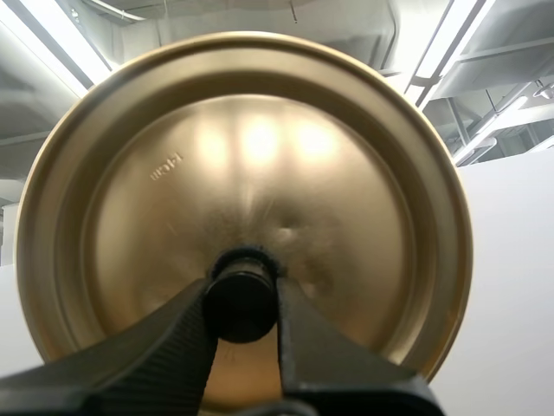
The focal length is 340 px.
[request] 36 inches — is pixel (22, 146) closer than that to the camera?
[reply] no
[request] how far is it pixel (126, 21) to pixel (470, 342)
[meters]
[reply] 1.951 meters
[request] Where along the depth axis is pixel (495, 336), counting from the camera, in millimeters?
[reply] 437 millimeters
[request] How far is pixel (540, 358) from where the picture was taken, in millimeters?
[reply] 434 millimeters
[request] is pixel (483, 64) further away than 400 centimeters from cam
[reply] no
